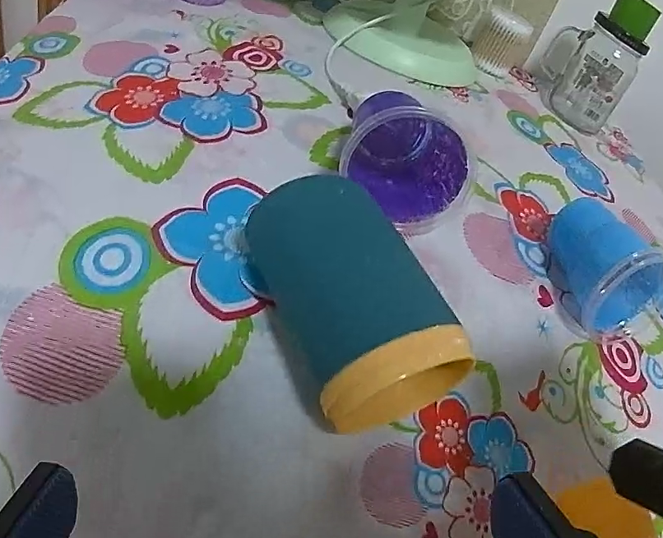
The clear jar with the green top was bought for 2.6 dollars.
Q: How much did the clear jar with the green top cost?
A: The clear jar with the green top cost 2.6 dollars.
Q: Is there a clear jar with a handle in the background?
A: Yes, a clear jar with a handle stands in the background.
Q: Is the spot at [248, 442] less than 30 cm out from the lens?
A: yes
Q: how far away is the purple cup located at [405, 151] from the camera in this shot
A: The z-distance from the camera to the purple cup located at [405, 151] is 33.8 cm.
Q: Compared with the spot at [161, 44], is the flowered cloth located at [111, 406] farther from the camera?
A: no
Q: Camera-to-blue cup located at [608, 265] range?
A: From where the picture was taken, the blue cup located at [608, 265] is about 27.1 cm away.
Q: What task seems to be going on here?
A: Picking up or arranging cups
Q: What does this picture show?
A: Several colorful cup-like containers lie on a table covered with a bright floral cloth, with a pale green base, a container of toothpicks or swabs and a glass jar behind them.
